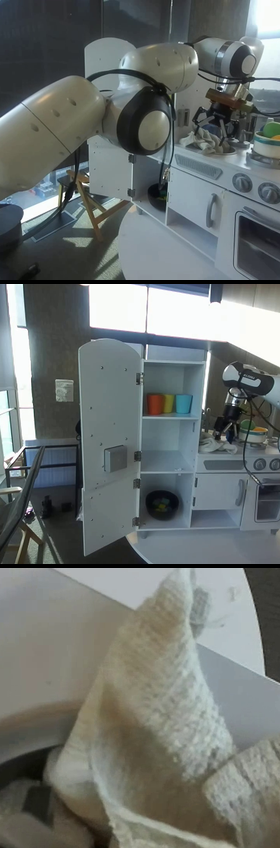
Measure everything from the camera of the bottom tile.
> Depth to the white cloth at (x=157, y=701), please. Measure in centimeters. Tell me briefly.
I'd estimate 14.9cm.
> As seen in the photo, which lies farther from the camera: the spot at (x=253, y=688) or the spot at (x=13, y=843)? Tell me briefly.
That's the spot at (x=253, y=688).
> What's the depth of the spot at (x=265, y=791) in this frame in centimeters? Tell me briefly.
Depth: 17.1cm.
